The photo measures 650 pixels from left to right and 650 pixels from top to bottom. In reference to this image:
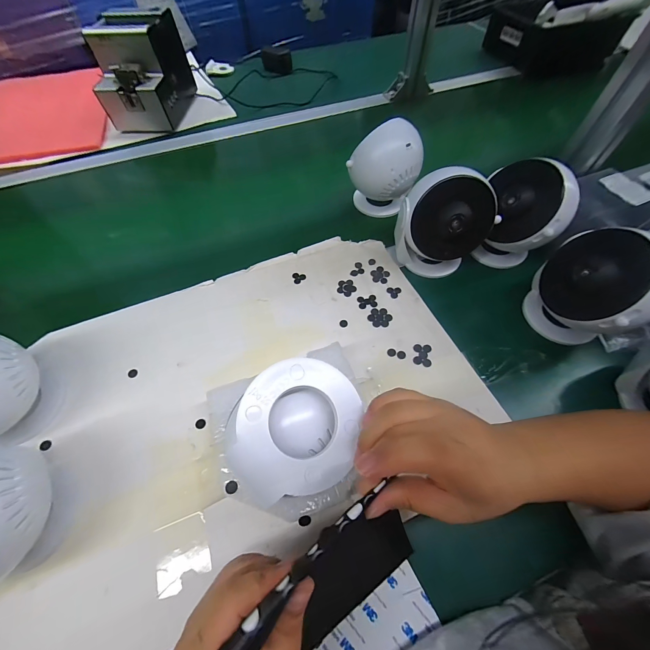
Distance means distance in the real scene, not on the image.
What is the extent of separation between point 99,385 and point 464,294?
0.462 m

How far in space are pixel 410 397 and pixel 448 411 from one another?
0.024 meters

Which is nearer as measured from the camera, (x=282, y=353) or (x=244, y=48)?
(x=282, y=353)

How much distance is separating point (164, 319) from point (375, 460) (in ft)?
1.088

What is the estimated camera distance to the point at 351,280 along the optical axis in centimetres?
41.0

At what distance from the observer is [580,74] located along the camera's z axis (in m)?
0.832

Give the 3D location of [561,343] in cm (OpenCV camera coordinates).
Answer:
(28.6, 2.3, 35.7)

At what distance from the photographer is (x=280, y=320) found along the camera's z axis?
37.8 cm

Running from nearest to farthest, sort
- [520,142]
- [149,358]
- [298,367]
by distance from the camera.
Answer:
1. [298,367]
2. [149,358]
3. [520,142]

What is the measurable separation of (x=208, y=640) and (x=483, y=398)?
303mm

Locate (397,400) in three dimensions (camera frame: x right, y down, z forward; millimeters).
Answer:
(47, 49, 192)

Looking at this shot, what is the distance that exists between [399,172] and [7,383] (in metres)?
0.484

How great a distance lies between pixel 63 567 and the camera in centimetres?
25.5

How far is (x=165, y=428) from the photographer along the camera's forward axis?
31.2cm

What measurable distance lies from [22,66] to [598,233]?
4.157 feet

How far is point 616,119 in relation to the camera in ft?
1.197

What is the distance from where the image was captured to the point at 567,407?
0.320 meters

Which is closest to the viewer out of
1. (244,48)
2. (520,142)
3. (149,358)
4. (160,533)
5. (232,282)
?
(160,533)

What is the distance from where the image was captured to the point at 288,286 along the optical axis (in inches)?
16.07

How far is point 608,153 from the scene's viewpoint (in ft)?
1.319

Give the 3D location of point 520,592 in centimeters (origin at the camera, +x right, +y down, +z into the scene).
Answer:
(16.1, 22.1, 24.4)

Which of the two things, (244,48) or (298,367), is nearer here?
(298,367)

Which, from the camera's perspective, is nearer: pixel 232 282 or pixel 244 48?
pixel 232 282
